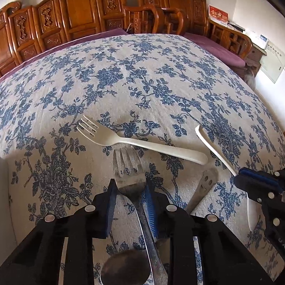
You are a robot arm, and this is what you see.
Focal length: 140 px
(1) Length of the straight line joining pixel (19, 184) and the white plastic fork at (131, 140)? A rough figure will do. Say it as you would aloud.
Solution: Six inches
(2) Identify the one closer to the camera: the white plastic fork at (131, 140) or the metal fork at (128, 175).
Solution: The metal fork
(3) What's the depth to pixel (134, 118)? A rough figure will do. Say it as you would aloud.
Solution: Seven inches
(4) How much further from the lens than pixel (19, 184) is pixel (37, 63)? A rough figure will do. Say it as you would aloud.
Solution: Seven inches
(5) closer one? pixel (195, 54) / pixel (172, 113)
Solution: Pixel (172, 113)
(6) Work out how far pixel (195, 54) is from the metal fork at (128, 175). A rough figure will do. Say it as you would aloud.
Solution: Fifteen inches
